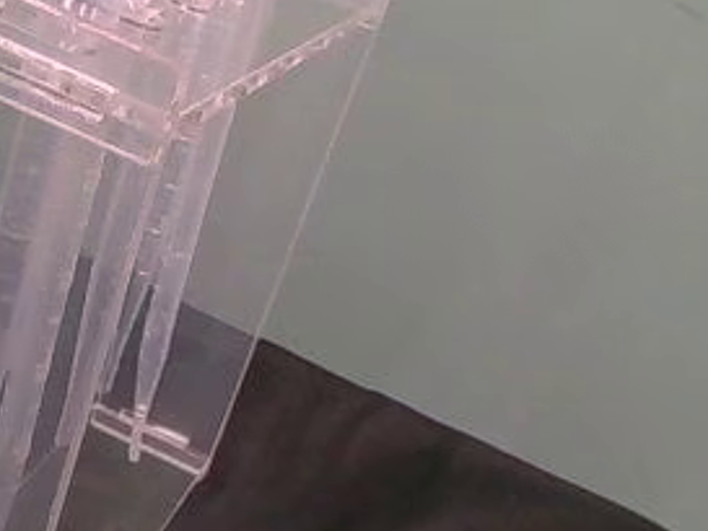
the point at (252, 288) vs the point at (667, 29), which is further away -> the point at (667, 29)
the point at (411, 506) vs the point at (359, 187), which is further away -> the point at (359, 187)
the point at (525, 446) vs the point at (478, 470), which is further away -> the point at (525, 446)
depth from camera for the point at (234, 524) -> about 34.8 centimeters
